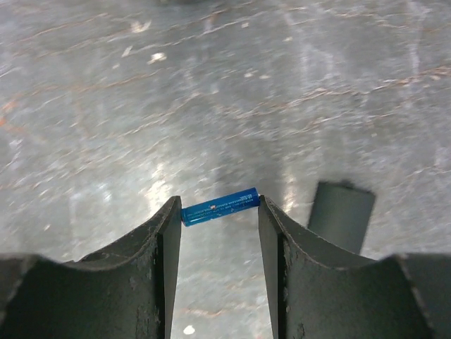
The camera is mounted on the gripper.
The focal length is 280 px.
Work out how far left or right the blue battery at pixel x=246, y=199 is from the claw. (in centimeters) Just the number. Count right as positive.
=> 1.4
